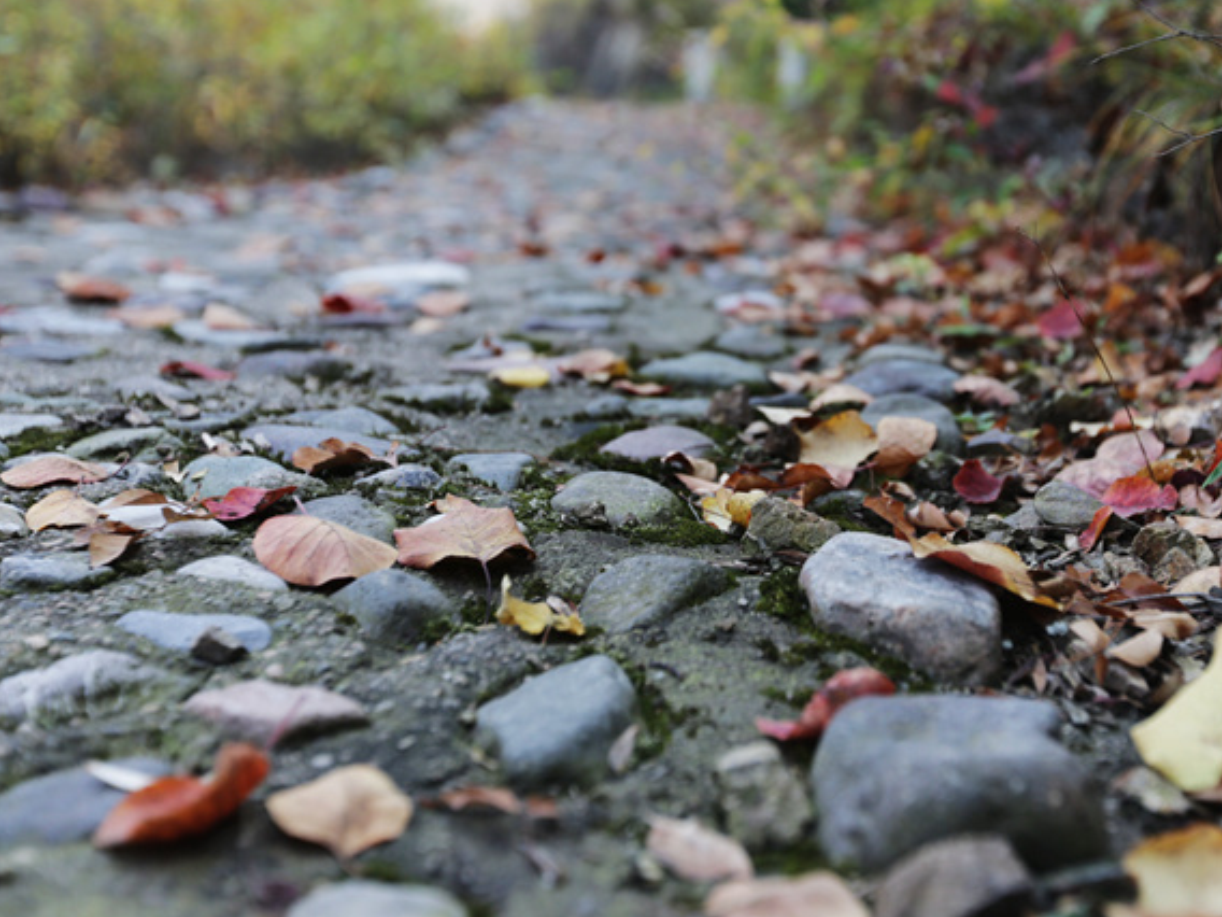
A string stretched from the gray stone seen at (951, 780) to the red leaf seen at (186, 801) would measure 26.9 centimeters.
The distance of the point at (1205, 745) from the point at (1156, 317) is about 67.7 centimeters.
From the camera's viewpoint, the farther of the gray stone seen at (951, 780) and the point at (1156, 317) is the point at (1156, 317).
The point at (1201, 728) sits 52.1 centimeters from the camera.
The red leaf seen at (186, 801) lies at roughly 45.3 centimeters from the camera.
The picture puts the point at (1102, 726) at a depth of 55.9 centimeters.
